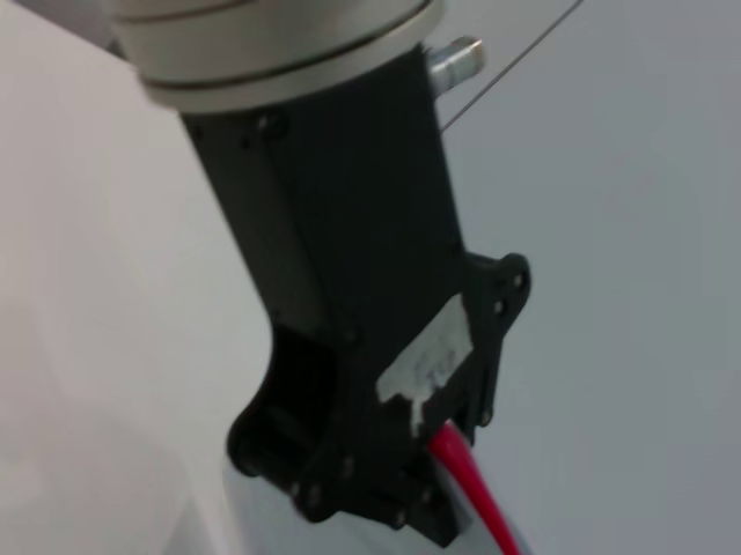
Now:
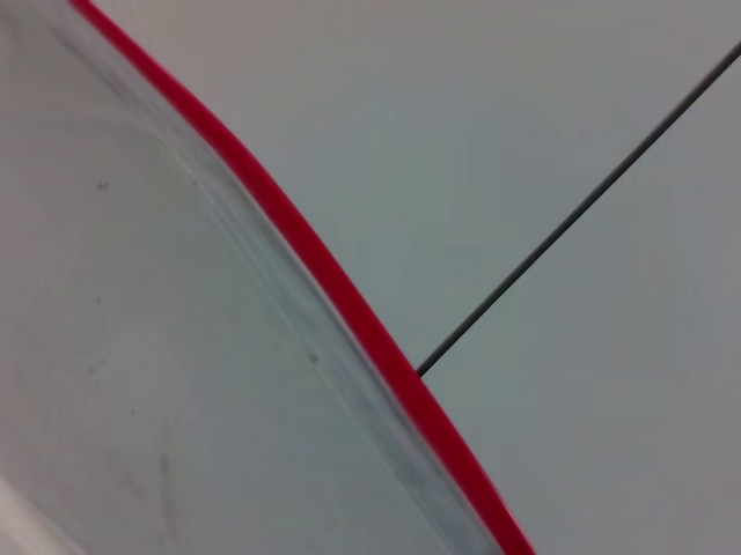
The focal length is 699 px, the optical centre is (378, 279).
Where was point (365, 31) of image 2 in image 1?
out of view
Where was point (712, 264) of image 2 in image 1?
out of view
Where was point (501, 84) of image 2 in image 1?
out of view
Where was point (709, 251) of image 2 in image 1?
out of view
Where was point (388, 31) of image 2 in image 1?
out of view
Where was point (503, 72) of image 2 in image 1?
out of view
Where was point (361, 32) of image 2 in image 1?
out of view
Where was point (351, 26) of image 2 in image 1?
out of view
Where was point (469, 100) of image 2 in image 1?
out of view
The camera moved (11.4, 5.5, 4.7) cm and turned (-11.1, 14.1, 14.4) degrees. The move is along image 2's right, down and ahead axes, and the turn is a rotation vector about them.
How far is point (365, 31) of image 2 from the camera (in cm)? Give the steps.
In image 1: out of view, so can't triangulate
Depth by eye ≈ 30.7 cm
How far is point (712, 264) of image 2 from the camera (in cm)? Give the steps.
In image 1: out of view, so can't triangulate
Depth by eye ≈ 28.1 cm
